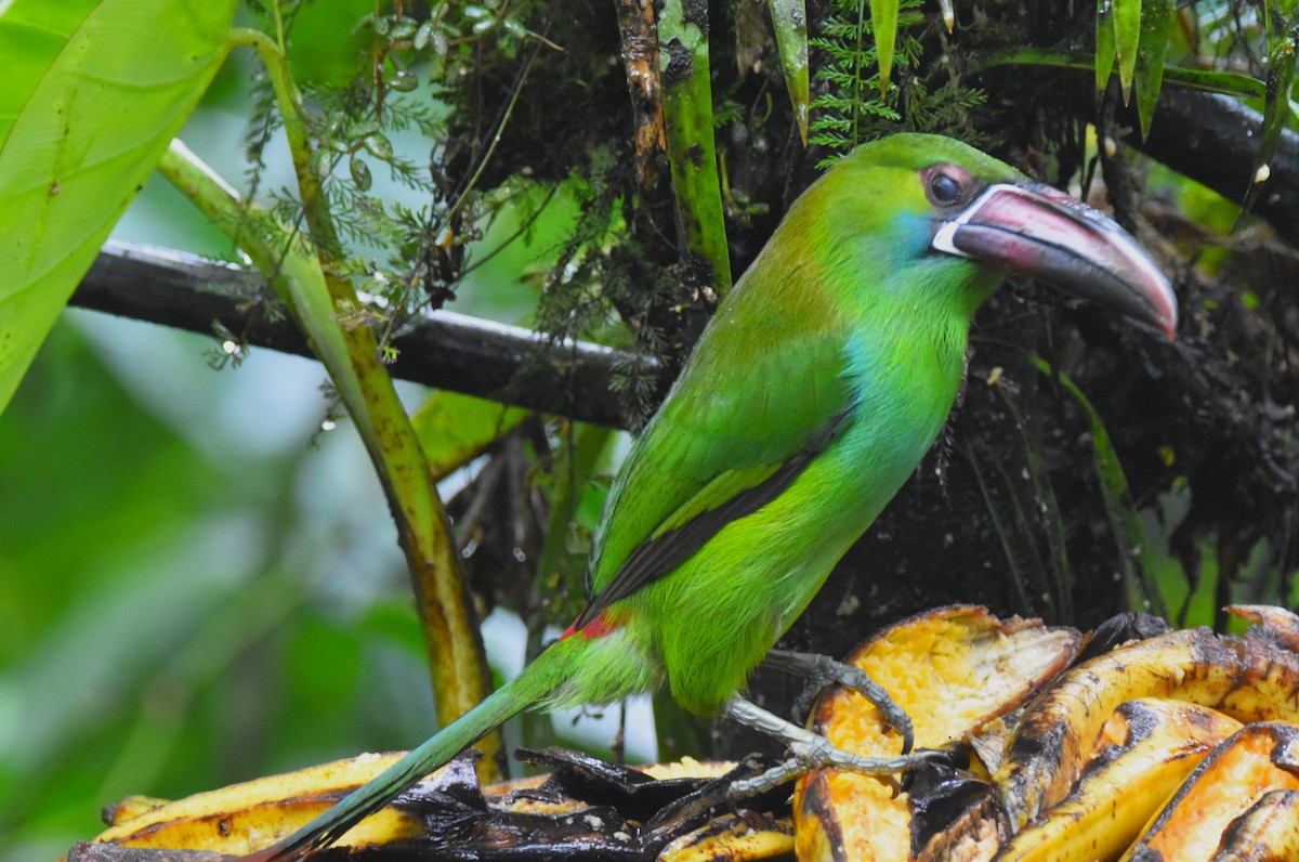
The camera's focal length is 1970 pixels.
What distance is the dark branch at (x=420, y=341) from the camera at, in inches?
28.0 in
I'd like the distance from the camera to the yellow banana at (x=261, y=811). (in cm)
53.2 cm
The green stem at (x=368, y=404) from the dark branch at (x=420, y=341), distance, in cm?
4.1 cm
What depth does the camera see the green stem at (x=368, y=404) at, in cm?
68.1 cm
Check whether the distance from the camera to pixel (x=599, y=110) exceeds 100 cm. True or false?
False
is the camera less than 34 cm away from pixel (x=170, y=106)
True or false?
False
